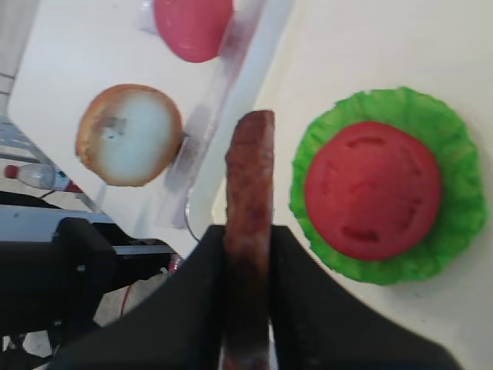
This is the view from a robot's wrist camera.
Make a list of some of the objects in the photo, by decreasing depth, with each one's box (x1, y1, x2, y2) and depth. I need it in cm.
1. clear plastic bottle: [4, 163, 82, 193], 111.4 cm
2. red tomato slice: [154, 0, 233, 62], 30.9 cm
3. red tomato slice: [305, 122, 441, 261], 22.9 cm
4. green lettuce leaf: [290, 87, 487, 285], 20.7 cm

